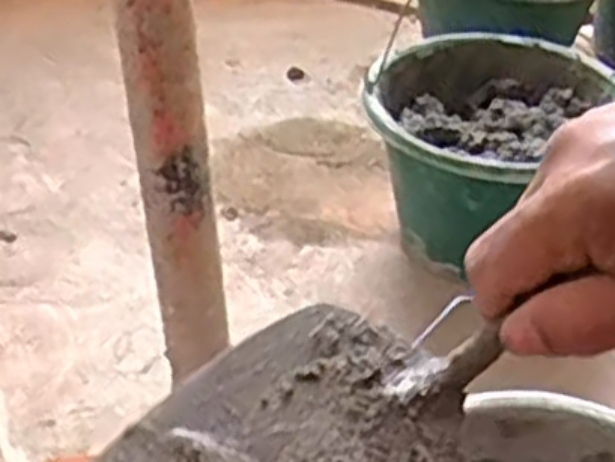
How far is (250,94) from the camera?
1.286 meters

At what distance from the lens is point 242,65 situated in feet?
4.455

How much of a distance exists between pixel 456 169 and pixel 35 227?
1.481ft

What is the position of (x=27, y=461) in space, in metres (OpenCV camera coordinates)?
(-0.218, 0.179, 0.769)

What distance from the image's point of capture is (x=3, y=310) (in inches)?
36.19

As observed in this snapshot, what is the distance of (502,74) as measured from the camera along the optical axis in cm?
102.5

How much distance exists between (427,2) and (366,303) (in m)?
0.439

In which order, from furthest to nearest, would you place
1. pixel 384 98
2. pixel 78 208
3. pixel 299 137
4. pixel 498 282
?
pixel 299 137 → pixel 78 208 → pixel 384 98 → pixel 498 282

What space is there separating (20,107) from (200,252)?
29.19 inches

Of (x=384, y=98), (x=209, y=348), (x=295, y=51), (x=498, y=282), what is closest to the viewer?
(x=498, y=282)

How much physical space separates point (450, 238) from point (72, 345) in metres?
0.363

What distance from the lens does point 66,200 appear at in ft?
3.493

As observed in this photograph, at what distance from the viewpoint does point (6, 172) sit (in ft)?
3.634

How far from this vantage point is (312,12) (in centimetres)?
148.9

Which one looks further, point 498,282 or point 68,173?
point 68,173

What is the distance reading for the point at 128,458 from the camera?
0.301 metres

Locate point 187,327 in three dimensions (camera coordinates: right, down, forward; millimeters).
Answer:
(-76, 61, 620)

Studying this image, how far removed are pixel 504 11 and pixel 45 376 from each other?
0.651 m

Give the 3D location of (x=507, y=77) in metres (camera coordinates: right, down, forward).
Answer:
(0.209, -0.160, 1.024)

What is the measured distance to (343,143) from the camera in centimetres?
119.1

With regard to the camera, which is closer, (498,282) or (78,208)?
(498,282)

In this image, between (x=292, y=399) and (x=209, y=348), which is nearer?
(x=292, y=399)

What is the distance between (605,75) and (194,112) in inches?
22.43
